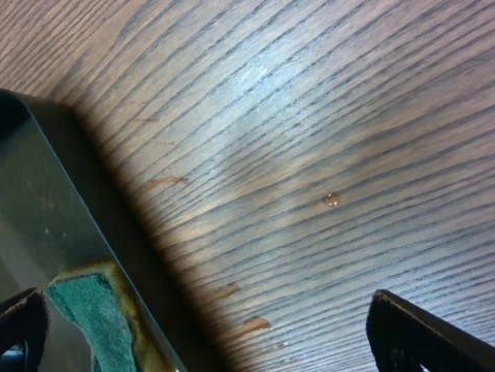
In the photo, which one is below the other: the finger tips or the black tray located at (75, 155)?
In the photo, the finger tips are below the black tray located at (75, 155).
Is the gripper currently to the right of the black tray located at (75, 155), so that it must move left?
yes
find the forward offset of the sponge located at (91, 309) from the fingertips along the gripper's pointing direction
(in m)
0.091 metres or so.
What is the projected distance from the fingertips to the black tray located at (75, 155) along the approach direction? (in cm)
It's 11.6 centimetres.
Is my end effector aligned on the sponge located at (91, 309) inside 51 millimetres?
no
